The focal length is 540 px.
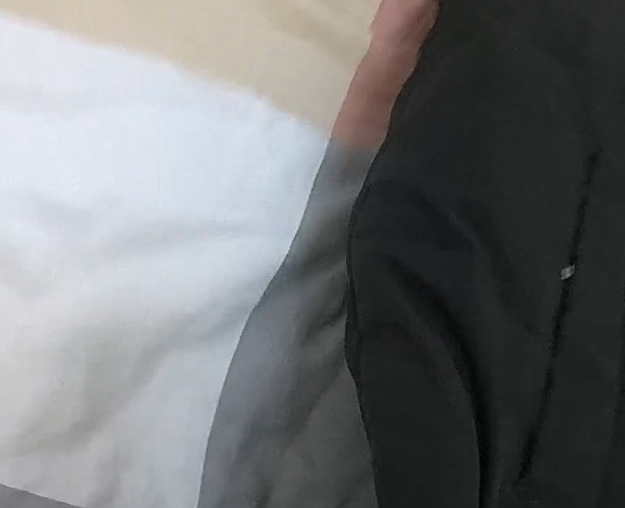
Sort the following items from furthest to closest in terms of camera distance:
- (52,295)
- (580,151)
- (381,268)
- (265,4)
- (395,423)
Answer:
1. (265,4)
2. (580,151)
3. (52,295)
4. (381,268)
5. (395,423)

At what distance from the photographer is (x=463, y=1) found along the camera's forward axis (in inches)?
9.77

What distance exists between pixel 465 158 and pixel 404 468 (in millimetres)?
110

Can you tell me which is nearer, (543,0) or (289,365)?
(289,365)

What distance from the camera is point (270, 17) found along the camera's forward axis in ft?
0.80

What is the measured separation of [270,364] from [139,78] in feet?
0.44

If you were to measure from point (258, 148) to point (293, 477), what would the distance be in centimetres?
12.4

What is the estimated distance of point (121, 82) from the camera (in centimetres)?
21.0

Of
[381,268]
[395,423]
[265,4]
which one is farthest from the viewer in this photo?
[265,4]

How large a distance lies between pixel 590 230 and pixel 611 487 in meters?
0.10

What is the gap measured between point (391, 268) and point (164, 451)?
8.8cm

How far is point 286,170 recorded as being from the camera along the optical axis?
211 millimetres

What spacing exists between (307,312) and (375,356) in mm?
64

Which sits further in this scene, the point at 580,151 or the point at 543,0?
the point at 543,0

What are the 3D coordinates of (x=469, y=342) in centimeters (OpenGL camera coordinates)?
(4.0, -2.2, -13.2)

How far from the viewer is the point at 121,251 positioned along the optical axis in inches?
7.21

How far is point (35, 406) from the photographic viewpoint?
0.15m

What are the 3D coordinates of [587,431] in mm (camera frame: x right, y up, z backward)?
(87, -54, -148)

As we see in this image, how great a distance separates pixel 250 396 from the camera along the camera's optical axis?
0.551 feet

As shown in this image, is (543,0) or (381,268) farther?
(543,0)

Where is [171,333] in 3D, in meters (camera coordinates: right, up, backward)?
(-0.047, -0.024, -0.174)

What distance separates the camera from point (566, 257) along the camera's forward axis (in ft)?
0.59

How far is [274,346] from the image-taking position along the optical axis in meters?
0.18
